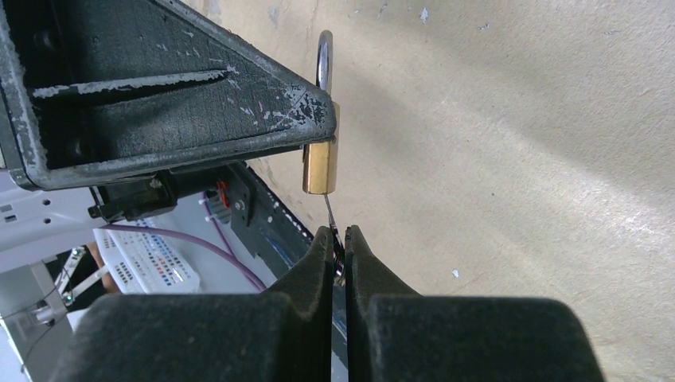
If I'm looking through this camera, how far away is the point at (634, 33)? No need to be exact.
The depth is 13 cm.
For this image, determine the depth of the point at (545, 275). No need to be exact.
19 cm or so.
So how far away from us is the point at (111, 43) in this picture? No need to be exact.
Maybe 10 cm.
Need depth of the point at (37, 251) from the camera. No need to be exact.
Maybe 87 cm.
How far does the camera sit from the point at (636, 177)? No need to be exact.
15 cm from the camera.
